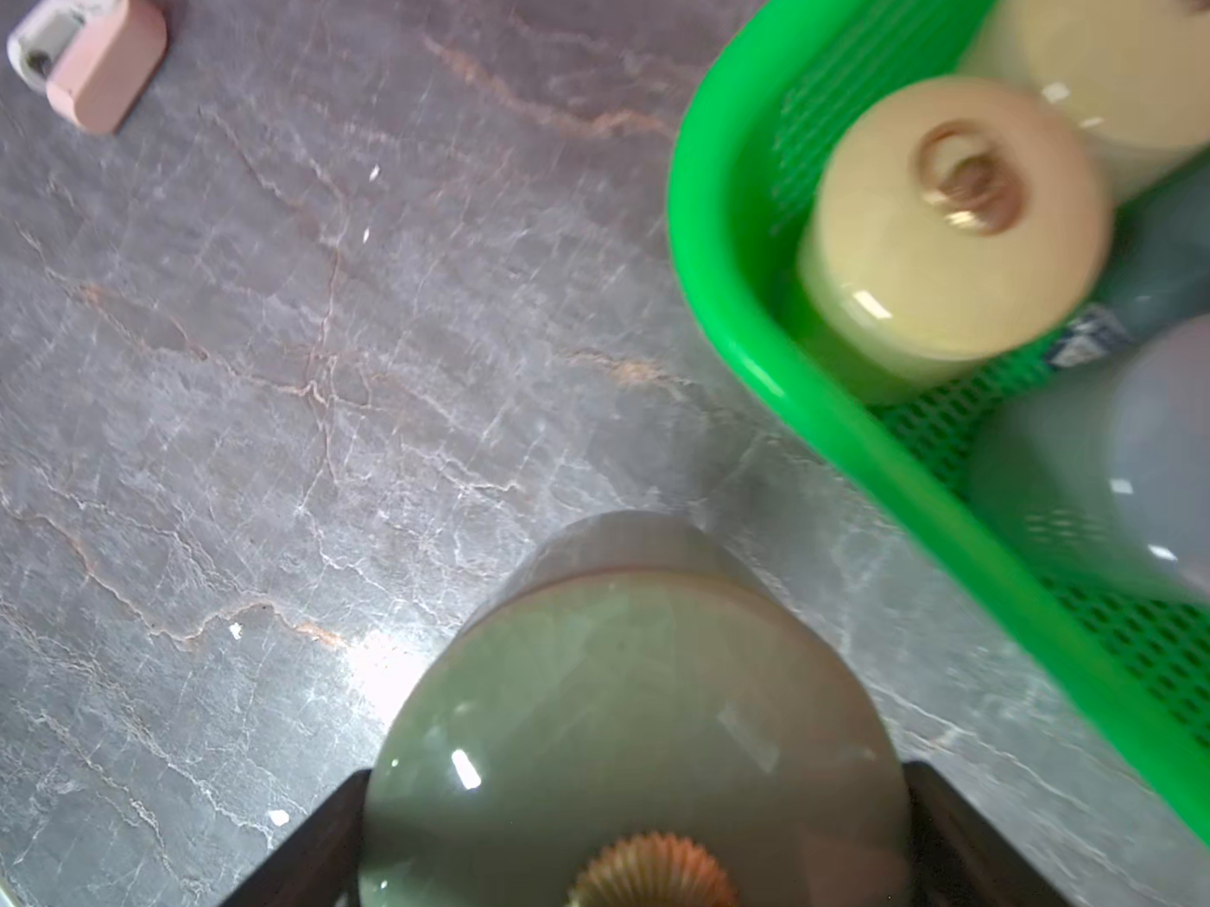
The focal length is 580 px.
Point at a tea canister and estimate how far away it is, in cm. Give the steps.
Location: (621, 675)
Opposite edges: (379, 755), (897, 755)
Size in the image = 897 - 379 = 518 px
Actual size ≈ 7.3 cm
Distance from the camera = focal length * actual size / size in the image = 580 * 7.3 / 518 = 8.2 cm
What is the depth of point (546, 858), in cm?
7.3
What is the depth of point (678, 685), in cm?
7.7
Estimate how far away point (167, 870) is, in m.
0.262
